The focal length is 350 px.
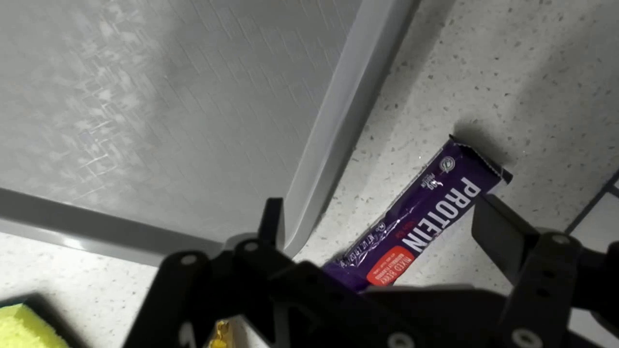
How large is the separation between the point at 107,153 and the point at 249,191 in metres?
0.087

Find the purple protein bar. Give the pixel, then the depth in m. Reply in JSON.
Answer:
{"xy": [410, 219], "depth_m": 0.222}

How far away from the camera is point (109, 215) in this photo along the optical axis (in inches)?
9.00

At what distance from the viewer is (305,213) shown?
0.719ft

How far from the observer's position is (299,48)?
0.188 meters

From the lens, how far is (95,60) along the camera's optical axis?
18.7cm

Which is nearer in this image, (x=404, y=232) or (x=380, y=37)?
(x=380, y=37)

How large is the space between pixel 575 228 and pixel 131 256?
303 millimetres

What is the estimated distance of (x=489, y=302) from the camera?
0.088 m

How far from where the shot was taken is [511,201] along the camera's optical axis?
0.792ft

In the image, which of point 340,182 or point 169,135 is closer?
point 169,135

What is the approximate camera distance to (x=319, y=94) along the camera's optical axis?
0.200 meters

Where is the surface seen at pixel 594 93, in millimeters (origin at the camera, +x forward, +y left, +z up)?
(210, -167, 45)

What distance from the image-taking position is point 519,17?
18.9 cm

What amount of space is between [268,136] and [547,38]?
16.5 cm

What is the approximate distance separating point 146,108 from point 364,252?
162mm

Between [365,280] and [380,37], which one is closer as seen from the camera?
[380,37]

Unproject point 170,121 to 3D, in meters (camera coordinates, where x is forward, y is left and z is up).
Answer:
(0.203, 0.082, 0.028)
